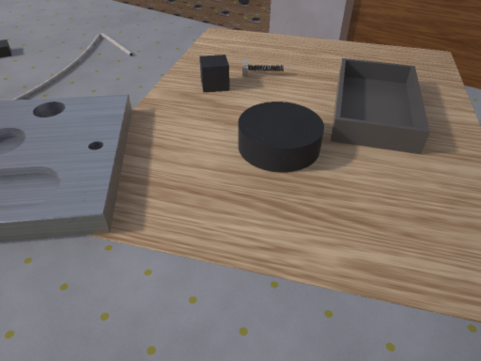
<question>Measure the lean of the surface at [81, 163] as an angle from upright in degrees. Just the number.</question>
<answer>90</answer>
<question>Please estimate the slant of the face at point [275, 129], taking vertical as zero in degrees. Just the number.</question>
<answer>90</answer>
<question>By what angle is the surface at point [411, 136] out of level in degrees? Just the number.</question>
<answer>90</answer>
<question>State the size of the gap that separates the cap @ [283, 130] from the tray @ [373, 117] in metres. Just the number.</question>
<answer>0.01</answer>
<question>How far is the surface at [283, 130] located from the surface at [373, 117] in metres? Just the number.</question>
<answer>0.09</answer>
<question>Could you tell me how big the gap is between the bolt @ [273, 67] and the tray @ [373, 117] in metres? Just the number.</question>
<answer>0.05</answer>
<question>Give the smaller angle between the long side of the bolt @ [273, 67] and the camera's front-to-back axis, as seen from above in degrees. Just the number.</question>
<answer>90</answer>
